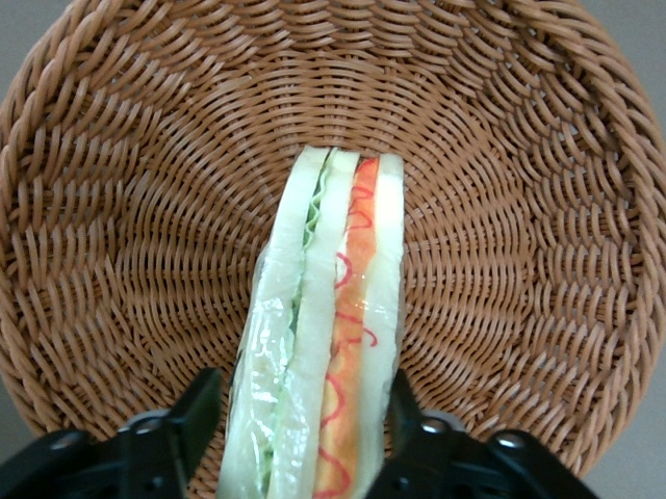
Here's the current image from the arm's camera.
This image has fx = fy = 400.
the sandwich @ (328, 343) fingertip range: 3.8 cm
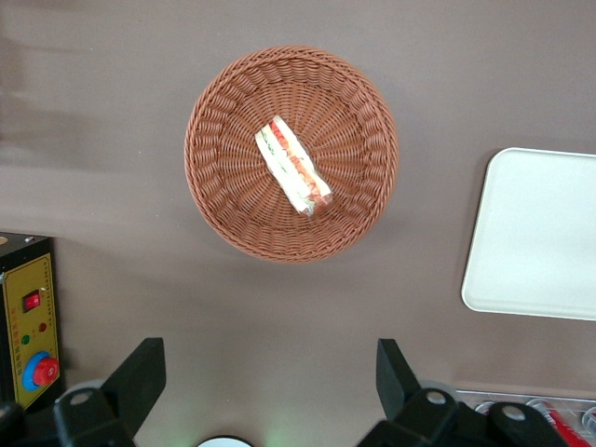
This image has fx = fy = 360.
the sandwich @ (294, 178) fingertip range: 31.8 cm
